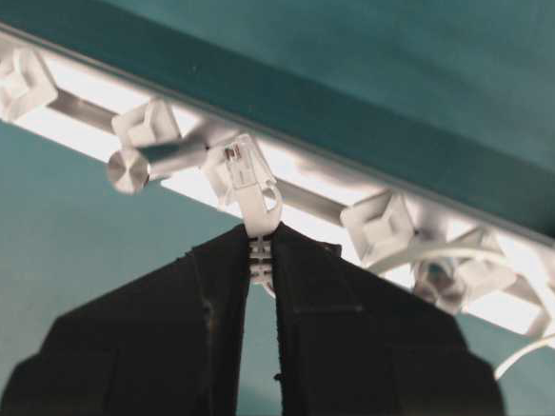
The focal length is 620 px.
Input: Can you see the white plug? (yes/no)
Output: Yes.
